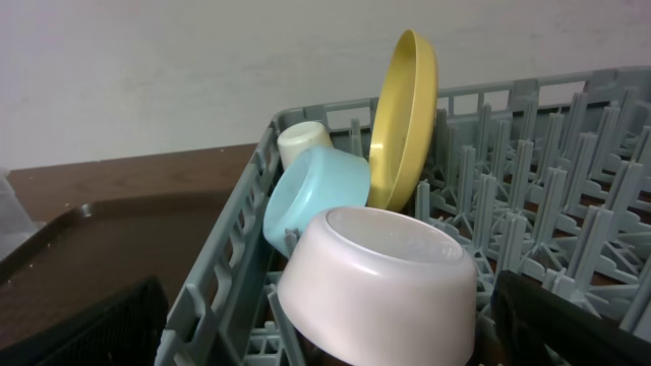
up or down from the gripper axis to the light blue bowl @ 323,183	down
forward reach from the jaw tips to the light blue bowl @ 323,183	16cm
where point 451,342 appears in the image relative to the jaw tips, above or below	below
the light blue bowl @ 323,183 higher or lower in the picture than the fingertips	higher
